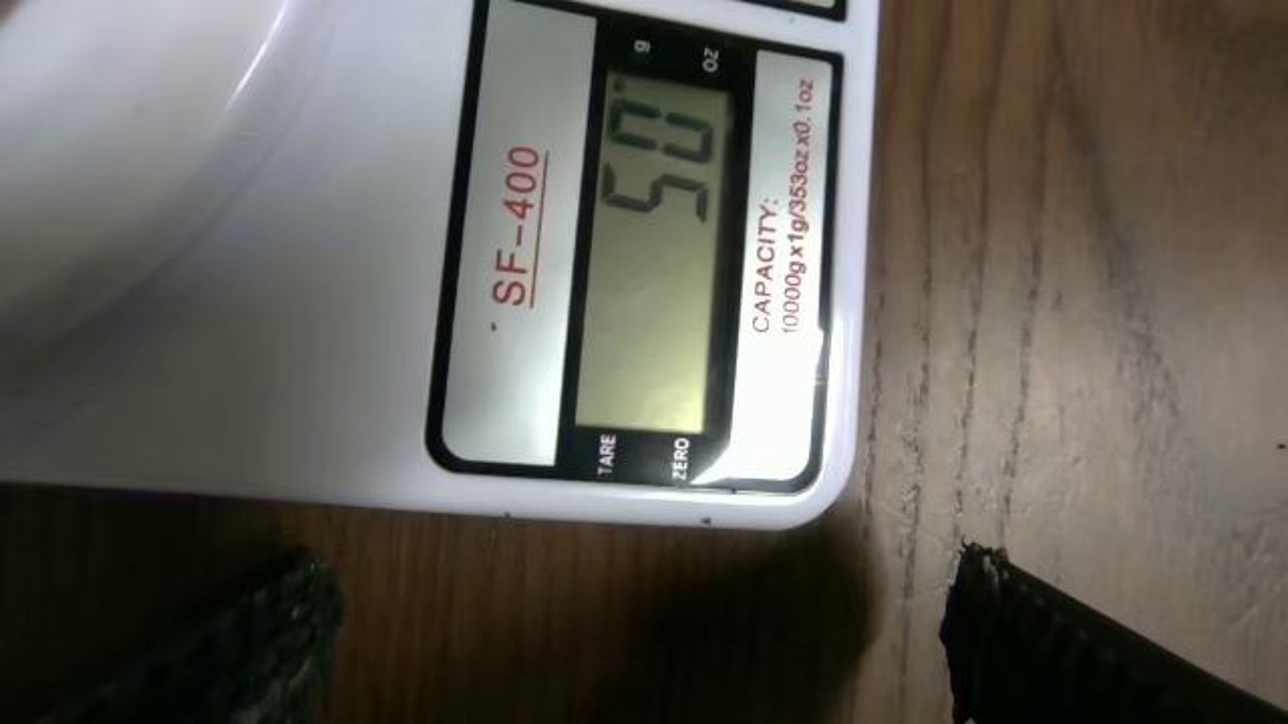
How far do you reckon the display at pixel 669,119 is from the white scale at pixel 431,244?
=> 3.9 centimetres
How far does the display at pixel 669,119 extend at its longest?
=> 5.2 centimetres
How much jaw opening does the display at pixel 669,119 require?
=> 1.9 centimetres
How far into the scene is the white scale, counting from the camera?
=> 9.0 centimetres
